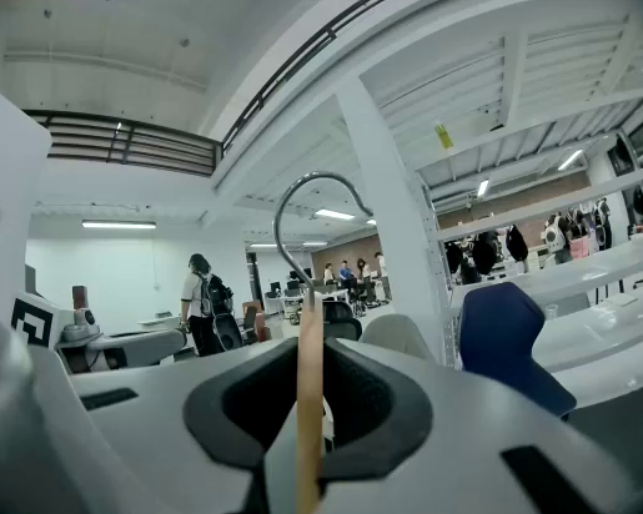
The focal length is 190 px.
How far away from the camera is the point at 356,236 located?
5928 mm

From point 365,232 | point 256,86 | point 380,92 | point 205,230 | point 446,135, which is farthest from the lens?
point 365,232

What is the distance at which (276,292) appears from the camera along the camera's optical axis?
574.6cm

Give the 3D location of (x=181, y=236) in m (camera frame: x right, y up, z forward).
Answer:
(-2.749, 0.382, 3.179)

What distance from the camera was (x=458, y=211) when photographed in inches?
182.17

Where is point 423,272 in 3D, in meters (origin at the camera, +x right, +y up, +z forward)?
(0.520, -0.083, 0.893)

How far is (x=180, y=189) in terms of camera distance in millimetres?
2325

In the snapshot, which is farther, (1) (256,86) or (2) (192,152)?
(2) (192,152)

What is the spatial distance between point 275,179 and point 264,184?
8.47 inches

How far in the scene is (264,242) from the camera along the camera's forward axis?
542.6 centimetres

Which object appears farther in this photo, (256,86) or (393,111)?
(256,86)

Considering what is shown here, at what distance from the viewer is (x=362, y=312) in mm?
5135

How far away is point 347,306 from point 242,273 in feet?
11.048

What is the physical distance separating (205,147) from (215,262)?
2262 mm

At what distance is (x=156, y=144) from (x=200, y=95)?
1.045 m

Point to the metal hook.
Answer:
[319, 175]

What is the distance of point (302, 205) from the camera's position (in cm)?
403.5

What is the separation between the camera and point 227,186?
231.6 centimetres
